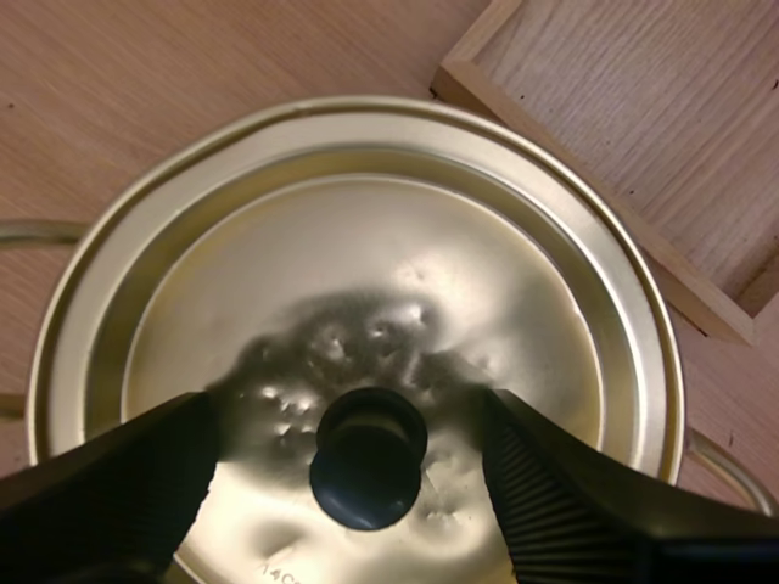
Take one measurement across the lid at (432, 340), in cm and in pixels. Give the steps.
Actual size ≈ 16.1 cm
Opposite edges: (40, 340), (673, 340)
Size in pixels = 673 - 40 = 633 px
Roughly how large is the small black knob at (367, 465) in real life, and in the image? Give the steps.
Actual size ≈ 3.3 cm
Opposite edges: (357, 528), (380, 388)
Size in pixels = sqrt((380 - 357)^2 + (528 - 388)^2) = 142 px
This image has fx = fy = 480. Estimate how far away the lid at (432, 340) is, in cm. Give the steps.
Depth = focal length * actual size / size in pixels = 480 * 16.1 / 633 = 12.2 cm
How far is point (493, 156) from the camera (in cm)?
12.0
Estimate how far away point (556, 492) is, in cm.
7.3
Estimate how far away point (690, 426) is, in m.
0.208
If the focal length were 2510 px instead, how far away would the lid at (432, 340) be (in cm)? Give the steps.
Depth = focal length * actual size / size in pixels = 2510 * 16.1 / 633 = 63.8 cm
